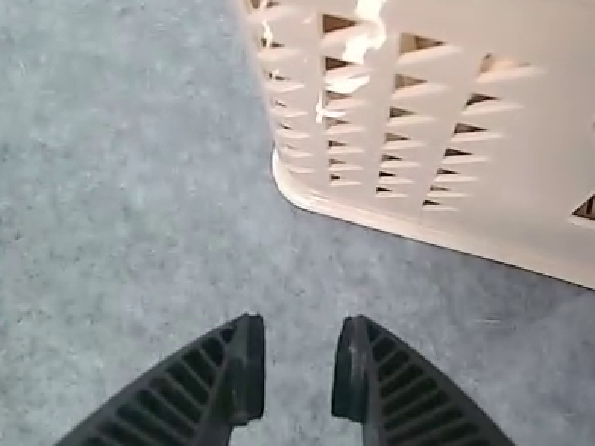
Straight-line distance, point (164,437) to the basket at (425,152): 4 in.
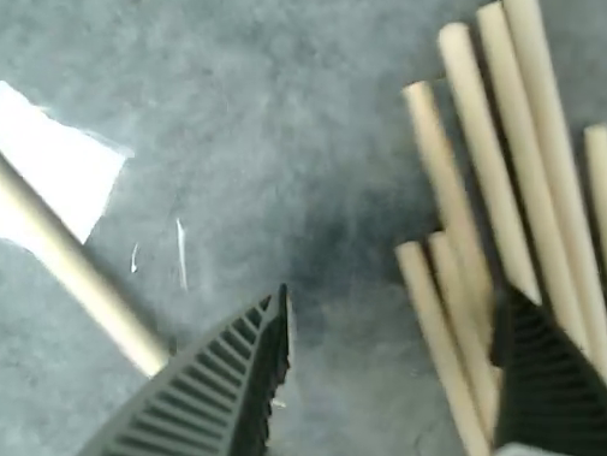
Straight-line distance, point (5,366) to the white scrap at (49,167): 2 in.
